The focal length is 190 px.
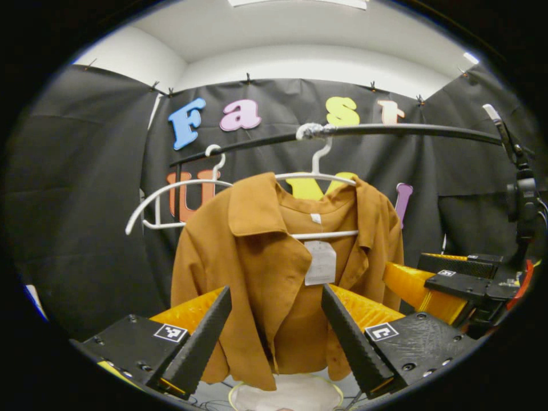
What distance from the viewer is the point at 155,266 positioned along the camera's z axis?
803mm

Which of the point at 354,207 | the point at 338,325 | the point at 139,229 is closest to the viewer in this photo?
the point at 338,325

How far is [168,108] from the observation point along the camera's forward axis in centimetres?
85.8

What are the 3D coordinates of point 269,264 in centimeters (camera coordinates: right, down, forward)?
(-0.6, 8.5, 22.2)

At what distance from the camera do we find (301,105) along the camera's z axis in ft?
2.589

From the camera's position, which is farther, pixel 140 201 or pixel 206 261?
pixel 140 201

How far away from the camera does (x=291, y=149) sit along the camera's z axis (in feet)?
2.613

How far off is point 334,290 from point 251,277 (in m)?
0.135

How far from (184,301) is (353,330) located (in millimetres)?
230

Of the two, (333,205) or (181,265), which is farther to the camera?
(333,205)

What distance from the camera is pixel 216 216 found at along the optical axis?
21.9cm

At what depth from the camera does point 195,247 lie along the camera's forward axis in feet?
0.698

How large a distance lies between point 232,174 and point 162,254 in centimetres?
60.3

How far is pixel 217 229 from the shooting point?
21.7 cm

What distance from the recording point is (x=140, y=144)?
74.5cm

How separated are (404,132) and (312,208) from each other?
192 mm

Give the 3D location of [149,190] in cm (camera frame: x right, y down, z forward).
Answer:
(-65.7, -9.3, 80.4)

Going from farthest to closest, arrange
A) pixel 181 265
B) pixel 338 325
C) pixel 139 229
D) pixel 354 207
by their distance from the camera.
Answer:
1. pixel 139 229
2. pixel 354 207
3. pixel 181 265
4. pixel 338 325

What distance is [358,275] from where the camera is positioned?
0.780 feet

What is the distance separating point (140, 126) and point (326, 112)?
1005 mm

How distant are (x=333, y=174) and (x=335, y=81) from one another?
0.652m

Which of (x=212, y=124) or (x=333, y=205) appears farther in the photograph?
(x=212, y=124)

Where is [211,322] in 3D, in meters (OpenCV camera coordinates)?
(-0.038, 0.078, 0.082)
